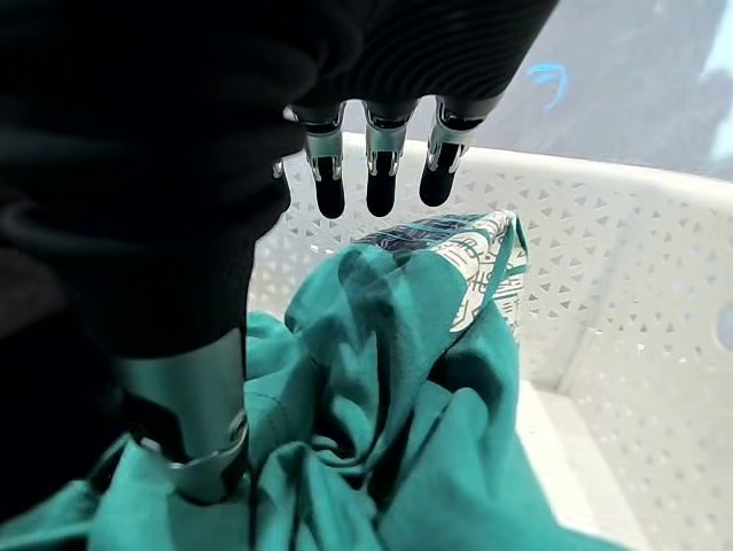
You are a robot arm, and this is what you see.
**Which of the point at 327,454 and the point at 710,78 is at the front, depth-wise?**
The point at 327,454.

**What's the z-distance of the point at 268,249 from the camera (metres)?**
0.287 metres.

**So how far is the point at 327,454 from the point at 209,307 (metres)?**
0.066 metres.

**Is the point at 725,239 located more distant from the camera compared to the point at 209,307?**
Yes.

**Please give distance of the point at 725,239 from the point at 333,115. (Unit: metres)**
0.205 metres.

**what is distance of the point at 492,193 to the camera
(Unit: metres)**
0.243 metres.

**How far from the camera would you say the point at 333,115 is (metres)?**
0.122 metres.

